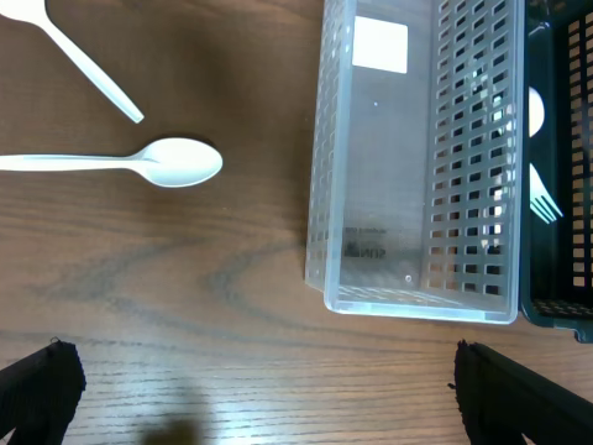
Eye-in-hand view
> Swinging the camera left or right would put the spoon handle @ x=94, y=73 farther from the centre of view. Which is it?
right
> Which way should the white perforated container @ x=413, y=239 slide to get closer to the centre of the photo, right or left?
left
